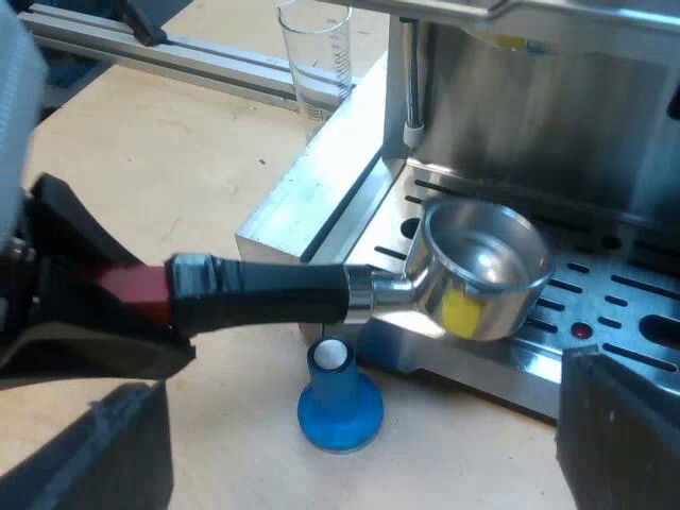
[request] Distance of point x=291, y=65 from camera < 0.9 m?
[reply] yep
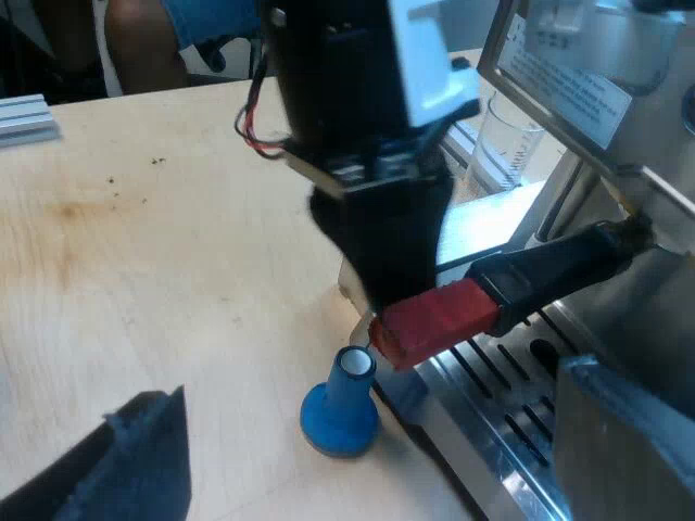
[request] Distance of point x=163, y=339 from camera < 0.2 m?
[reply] nope
